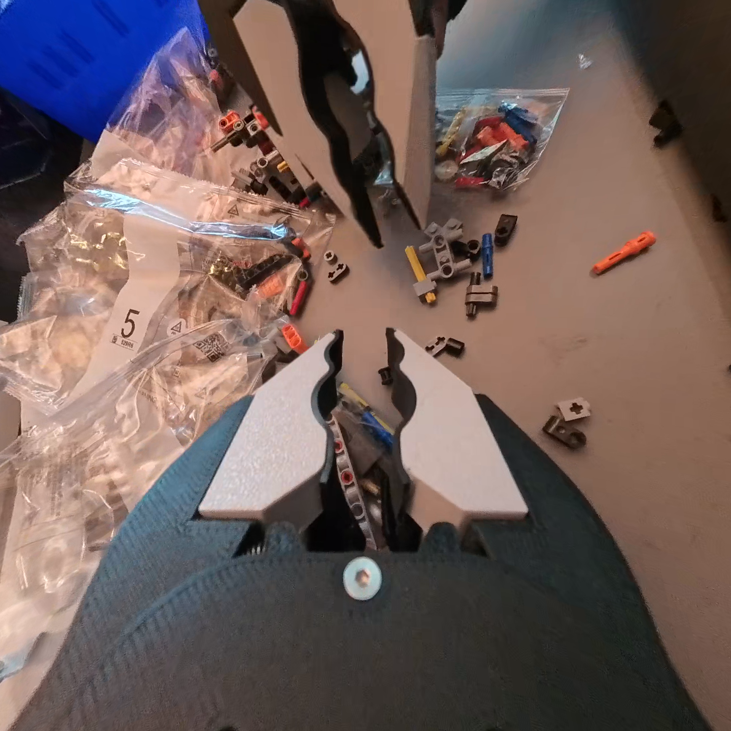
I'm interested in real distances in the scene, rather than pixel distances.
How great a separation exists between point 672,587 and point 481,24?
0.321 m

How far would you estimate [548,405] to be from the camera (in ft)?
0.465

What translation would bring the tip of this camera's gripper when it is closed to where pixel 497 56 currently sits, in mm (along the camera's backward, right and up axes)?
(-40, 82, 178)

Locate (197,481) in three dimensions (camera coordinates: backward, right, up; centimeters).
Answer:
(-6.8, -3.7, -2.6)

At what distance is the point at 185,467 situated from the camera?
0.072 m

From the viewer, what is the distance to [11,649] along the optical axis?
21.7cm

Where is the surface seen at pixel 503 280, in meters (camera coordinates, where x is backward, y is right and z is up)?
(-0.161, 0.073, 0.045)

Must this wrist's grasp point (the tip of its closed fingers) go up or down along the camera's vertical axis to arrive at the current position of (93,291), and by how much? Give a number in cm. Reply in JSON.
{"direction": "up", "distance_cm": 4.6}

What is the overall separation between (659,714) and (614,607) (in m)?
0.012

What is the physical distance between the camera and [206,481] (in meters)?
0.069

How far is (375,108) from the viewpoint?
0.393 ft

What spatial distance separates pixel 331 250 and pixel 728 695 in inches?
10.24

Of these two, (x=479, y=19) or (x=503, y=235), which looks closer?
(x=503, y=235)

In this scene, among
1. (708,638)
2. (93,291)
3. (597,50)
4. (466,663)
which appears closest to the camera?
(466,663)

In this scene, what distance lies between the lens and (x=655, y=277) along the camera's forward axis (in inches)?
5.42

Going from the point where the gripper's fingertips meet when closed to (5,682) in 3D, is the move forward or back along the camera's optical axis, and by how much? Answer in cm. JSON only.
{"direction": "forward", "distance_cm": 6.7}

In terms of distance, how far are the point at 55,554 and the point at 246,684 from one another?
0.842 feet

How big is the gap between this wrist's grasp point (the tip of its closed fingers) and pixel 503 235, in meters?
0.088

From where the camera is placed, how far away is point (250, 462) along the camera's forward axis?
0.073 metres

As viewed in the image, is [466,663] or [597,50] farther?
[597,50]

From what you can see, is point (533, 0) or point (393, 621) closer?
point (393, 621)

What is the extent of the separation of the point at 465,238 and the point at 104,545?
291mm

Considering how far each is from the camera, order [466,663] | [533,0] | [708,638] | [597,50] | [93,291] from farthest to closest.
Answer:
[93,291]
[533,0]
[597,50]
[708,638]
[466,663]

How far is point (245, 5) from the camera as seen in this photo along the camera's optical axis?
0.386ft

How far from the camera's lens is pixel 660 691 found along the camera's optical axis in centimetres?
4.1

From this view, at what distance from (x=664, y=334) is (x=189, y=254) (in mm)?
268

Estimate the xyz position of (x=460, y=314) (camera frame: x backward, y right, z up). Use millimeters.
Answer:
(-166, 51, 27)
